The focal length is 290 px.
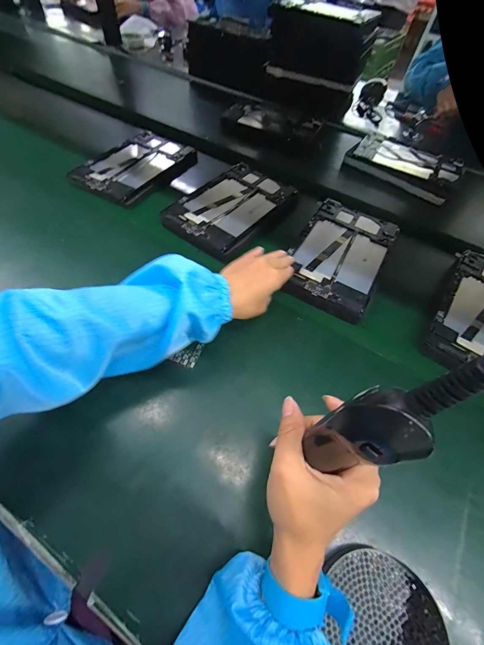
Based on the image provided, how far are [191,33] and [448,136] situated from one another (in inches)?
31.16

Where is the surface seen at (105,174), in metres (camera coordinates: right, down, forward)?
(-0.276, -0.300, 0.577)

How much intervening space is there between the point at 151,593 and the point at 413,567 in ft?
0.811

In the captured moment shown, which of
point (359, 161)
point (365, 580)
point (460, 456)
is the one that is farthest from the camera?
point (359, 161)

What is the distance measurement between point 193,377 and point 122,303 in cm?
13.4

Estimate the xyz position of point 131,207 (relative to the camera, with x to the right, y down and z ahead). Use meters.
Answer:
(-0.209, -0.219, 0.542)

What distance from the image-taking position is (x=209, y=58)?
2.877 feet

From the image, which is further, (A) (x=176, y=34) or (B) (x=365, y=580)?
(A) (x=176, y=34)

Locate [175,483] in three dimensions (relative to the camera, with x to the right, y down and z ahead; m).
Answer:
(-0.074, 0.180, 0.321)

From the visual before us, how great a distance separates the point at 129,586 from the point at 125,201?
0.551 m

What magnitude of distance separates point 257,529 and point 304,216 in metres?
0.541

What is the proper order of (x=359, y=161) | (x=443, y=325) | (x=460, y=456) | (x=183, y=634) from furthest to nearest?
(x=359, y=161), (x=443, y=325), (x=460, y=456), (x=183, y=634)

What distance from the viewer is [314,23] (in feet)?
2.350

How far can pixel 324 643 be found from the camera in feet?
0.635

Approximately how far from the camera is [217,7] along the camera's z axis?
0.995 metres

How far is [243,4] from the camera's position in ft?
3.326

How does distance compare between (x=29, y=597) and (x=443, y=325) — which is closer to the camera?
(x=29, y=597)

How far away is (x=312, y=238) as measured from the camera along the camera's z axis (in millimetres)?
498

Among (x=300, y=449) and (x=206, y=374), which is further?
(x=206, y=374)

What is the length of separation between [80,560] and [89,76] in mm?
1374

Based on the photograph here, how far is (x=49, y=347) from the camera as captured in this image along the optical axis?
10.38 inches

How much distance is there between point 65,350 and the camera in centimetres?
26.9

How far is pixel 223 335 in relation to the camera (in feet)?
1.321
